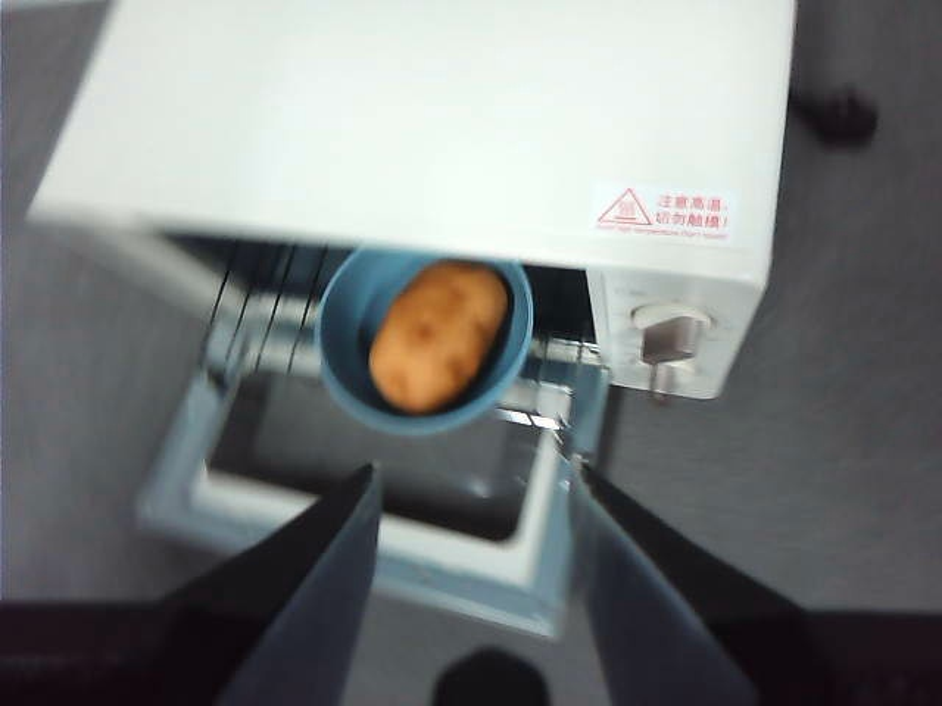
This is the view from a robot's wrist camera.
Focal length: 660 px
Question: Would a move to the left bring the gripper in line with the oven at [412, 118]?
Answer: Yes

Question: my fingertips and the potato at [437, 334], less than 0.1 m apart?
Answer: No

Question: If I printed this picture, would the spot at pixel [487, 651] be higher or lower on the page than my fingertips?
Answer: Lower

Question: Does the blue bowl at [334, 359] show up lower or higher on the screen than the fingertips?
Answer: Higher

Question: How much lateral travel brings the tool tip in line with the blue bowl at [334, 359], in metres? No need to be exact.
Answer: left by 0.08

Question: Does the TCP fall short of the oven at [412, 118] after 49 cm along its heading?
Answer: No

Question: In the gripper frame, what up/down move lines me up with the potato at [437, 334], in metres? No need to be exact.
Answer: down by 0.04

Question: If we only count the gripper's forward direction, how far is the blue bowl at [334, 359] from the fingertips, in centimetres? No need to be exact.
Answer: 22

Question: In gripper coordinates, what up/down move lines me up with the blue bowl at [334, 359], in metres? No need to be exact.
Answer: down by 0.06

